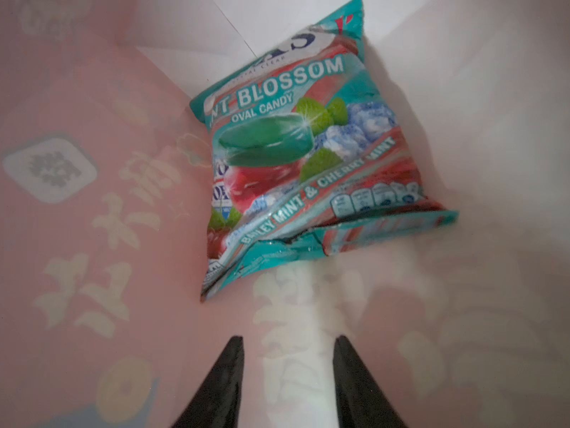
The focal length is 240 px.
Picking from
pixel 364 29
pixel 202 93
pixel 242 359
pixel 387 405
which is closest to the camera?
pixel 387 405

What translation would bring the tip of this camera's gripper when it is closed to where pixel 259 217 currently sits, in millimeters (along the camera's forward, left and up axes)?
(39, 14, 48)

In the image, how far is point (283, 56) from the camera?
5.22 inches

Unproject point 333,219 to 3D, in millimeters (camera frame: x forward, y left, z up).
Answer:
(124, -25, -3)

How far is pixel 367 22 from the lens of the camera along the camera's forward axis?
0.455 feet

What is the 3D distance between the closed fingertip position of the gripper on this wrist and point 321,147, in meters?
0.090

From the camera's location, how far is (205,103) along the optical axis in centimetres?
15.8

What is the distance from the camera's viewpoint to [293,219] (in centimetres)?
12.8

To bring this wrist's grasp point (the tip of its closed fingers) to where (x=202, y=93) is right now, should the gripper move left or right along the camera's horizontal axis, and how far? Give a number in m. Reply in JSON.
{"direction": "left", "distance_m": 0.057}

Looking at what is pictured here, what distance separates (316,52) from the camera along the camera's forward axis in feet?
0.416

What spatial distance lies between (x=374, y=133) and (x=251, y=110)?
0.069 m

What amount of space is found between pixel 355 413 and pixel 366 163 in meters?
0.095

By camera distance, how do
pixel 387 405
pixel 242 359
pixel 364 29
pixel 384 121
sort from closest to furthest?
pixel 387 405
pixel 242 359
pixel 384 121
pixel 364 29

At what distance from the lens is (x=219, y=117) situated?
146 millimetres

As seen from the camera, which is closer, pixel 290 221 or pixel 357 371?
pixel 357 371

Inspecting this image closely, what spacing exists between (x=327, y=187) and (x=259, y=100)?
2.44 inches

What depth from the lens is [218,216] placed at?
150 millimetres

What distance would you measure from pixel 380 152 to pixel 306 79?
5.3cm

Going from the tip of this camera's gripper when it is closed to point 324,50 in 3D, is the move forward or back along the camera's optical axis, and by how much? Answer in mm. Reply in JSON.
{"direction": "forward", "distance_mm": 31}

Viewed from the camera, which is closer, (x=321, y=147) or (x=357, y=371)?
(x=357, y=371)

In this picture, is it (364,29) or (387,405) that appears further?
(364,29)

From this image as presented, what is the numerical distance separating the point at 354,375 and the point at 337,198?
0.071m

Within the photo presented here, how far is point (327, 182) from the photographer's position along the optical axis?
4.81 inches

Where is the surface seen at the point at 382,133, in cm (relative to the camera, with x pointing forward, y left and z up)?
(11.9, -4.9, 3.8)

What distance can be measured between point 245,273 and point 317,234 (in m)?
0.051

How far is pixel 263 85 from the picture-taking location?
0.444 feet

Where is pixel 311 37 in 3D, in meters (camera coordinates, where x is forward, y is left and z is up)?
(0.131, -0.015, 0.091)
